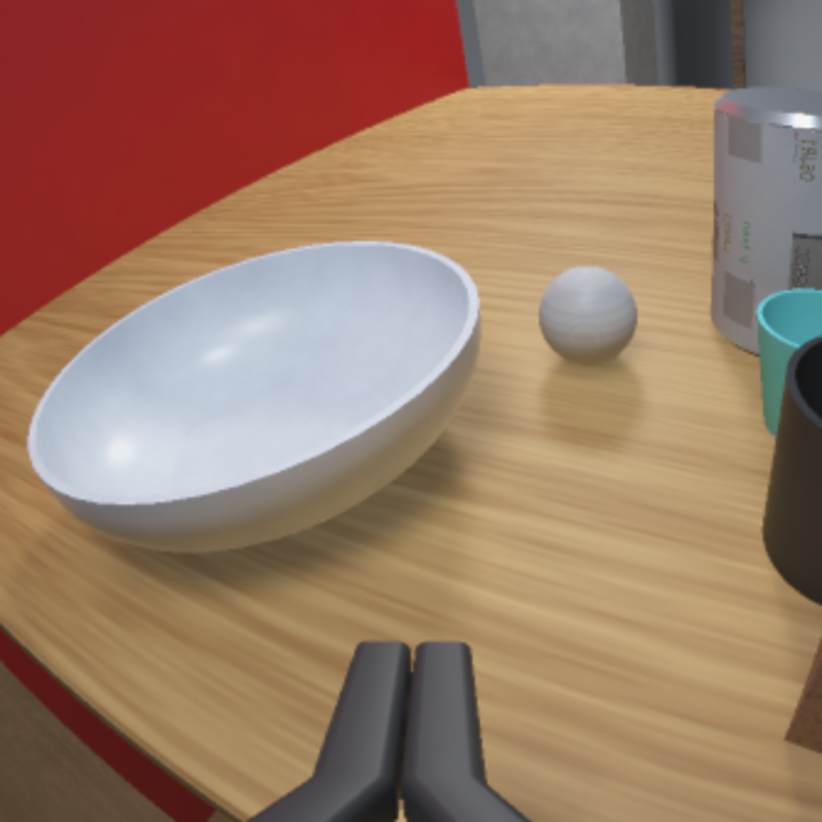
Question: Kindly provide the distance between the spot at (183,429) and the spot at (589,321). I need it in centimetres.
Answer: 19

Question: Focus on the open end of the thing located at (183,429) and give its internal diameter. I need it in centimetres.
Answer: 18

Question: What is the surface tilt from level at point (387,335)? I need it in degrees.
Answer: 37

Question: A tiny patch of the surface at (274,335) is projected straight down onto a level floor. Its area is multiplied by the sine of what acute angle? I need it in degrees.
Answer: 51

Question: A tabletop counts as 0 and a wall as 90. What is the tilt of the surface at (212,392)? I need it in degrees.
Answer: 28

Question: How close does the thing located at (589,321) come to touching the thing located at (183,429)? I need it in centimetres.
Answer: 3

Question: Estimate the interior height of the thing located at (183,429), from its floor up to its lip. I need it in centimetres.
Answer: 5

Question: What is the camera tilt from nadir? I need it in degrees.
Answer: 56

